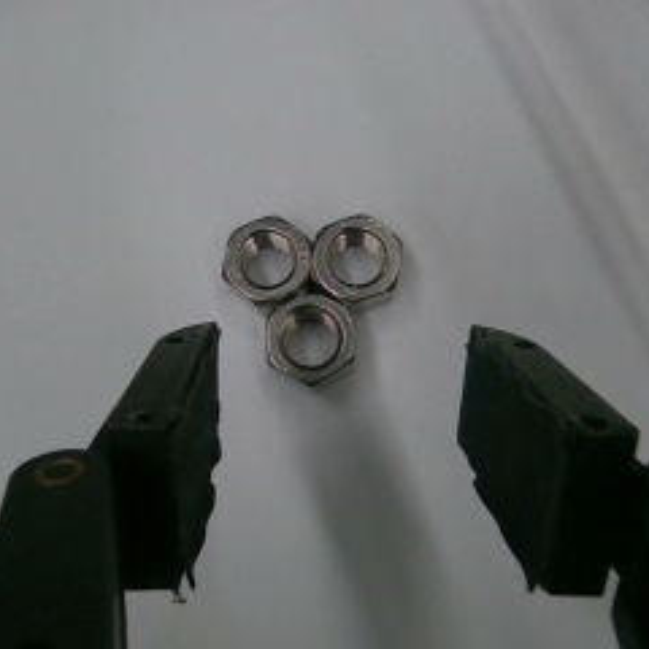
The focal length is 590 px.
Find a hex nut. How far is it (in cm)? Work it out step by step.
Position in the image: (358, 231)
Edge pixels: (313, 249), (397, 270)
Span in the image = sqrt((397 - 313)**2 + (270 - 249)**2) = 87 px
True span ~ 2.2 cm
Distance from the camera = focal length * true span / span in the image = 590 * 2.2 / 87 = 14.9 cm
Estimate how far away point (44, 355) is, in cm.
16.2
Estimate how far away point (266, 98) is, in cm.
17.2
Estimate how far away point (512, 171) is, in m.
0.159
